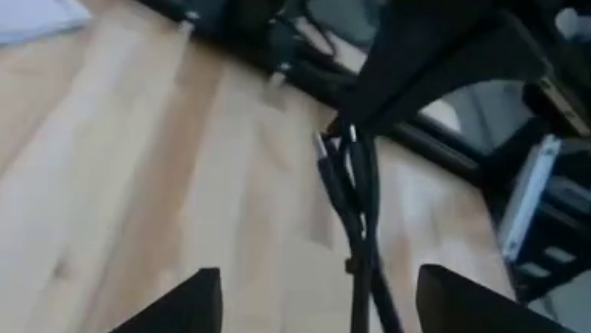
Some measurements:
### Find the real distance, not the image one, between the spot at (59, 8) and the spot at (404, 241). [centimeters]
I get 37.5 cm.

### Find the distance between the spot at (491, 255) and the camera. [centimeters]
I'd say 56.2 cm.

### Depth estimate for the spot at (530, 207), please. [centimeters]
It's 59.4 cm away.

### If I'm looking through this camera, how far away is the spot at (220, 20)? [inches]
Looks like 20.6 in.

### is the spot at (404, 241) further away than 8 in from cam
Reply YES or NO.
YES

